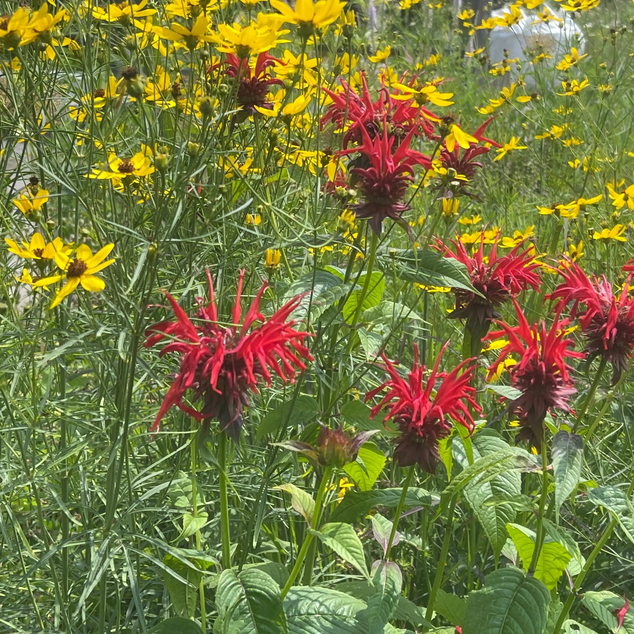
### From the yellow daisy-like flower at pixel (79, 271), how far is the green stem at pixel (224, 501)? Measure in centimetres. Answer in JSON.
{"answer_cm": 12.0}

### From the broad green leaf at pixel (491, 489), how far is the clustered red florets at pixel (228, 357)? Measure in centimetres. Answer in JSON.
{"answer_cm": 16.4}

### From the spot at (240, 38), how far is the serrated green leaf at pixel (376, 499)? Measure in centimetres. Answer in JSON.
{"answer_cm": 22.6}

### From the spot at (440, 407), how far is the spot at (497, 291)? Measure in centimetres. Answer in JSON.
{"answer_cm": 11.2}

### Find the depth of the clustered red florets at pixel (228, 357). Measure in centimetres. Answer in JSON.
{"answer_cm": 45.5}

